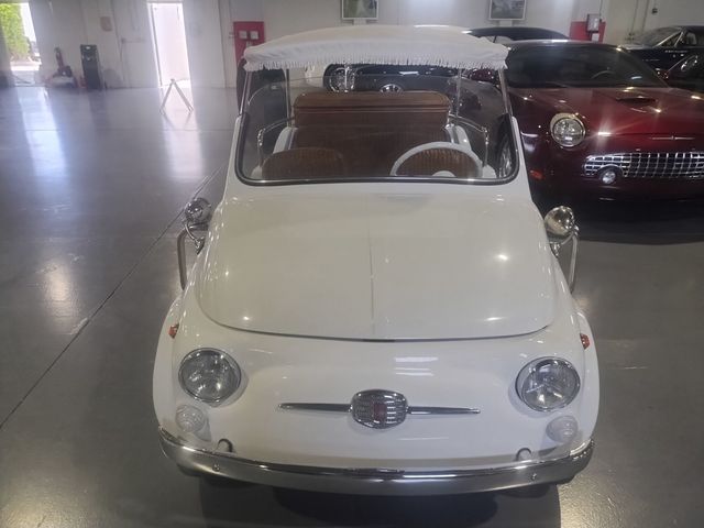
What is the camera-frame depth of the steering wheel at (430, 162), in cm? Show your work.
Opposite edges: (392, 165), (482, 167)
Physical span across the view ≈ 39.6 cm
Span in the image = √((482 − 392)² + (167 − 165)²) = 90 px
Focal length ≈ 510 px
Distance from the camera = focal length × physical span ÷ span in the image = 510 × 39.6 ÷ 90 = 224.4 cm
